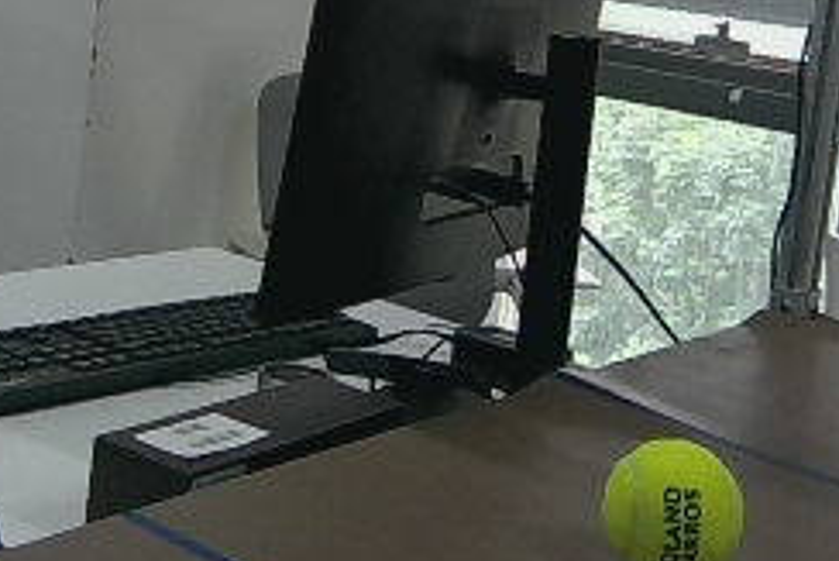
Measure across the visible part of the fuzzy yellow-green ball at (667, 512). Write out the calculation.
Physical span: about 6.6 cm
Edges: (614, 539), (734, 479)
Span in pixels = sqrt((734 - 614)^2 + (539 - 479)^2) = 134 px
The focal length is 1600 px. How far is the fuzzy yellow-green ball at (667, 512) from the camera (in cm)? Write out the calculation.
Distance = focal length * physical span / span in pixels = 1600 * 6.6 / 134 = 78.8 cm
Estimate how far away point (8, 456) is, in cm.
112.3
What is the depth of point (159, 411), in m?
1.26
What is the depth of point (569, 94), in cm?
121.4
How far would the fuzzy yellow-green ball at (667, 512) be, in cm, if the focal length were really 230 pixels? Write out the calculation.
Distance = focal length * physical span / span in pixels = 230 * 6.6 / 134 = 11.3 cm
